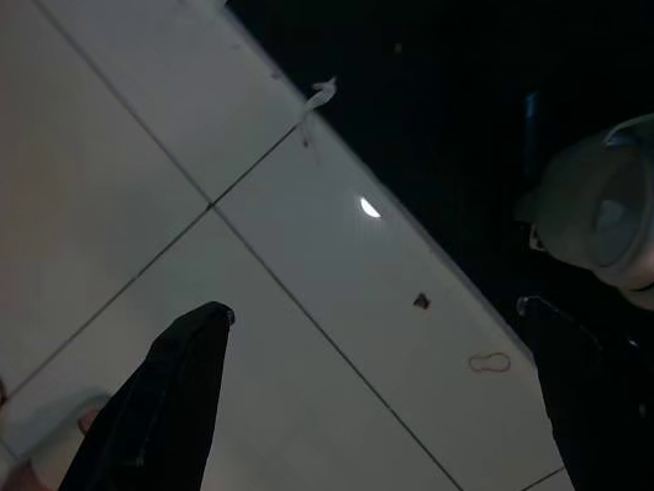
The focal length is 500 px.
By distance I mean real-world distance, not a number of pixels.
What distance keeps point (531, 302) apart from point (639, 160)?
0.536 feet

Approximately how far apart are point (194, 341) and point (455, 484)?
66.6cm

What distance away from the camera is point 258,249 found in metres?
0.61

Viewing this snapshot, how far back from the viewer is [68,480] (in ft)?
0.21

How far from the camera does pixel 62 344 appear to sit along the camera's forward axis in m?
0.65

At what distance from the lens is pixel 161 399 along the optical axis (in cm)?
7.5

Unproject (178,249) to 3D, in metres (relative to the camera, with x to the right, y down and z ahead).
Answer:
(-0.184, 0.005, 0.623)

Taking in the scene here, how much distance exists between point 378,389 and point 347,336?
0.08 metres

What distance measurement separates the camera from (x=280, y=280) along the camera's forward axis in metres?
0.61

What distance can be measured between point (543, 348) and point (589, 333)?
1.8cm

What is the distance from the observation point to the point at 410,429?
2.104 feet

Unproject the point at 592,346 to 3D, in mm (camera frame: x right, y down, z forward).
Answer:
(45, 17, 84)

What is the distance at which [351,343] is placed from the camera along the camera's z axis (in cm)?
62.6

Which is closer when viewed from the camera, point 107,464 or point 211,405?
point 107,464

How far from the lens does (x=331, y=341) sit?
2.069ft

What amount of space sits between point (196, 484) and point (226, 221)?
0.53 metres

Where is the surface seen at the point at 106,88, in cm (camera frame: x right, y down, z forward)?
(-26.5, -18.9, 59.8)

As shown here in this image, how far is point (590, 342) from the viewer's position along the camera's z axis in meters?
0.09
